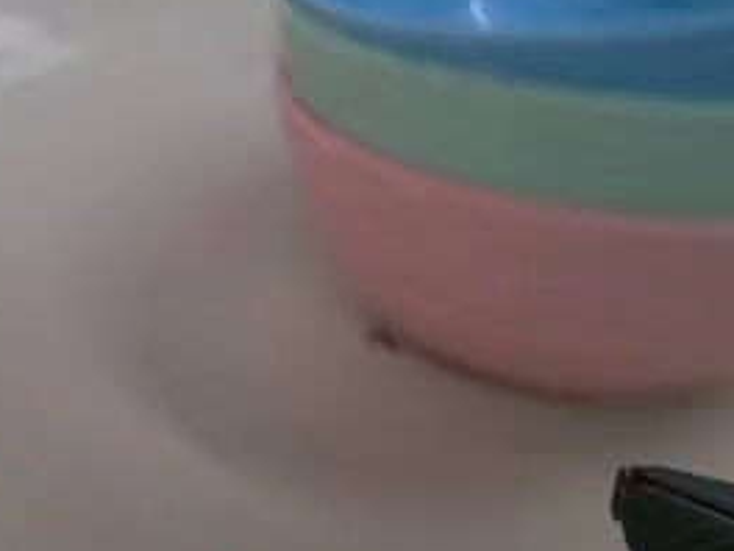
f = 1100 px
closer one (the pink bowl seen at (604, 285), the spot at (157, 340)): the pink bowl seen at (604, 285)
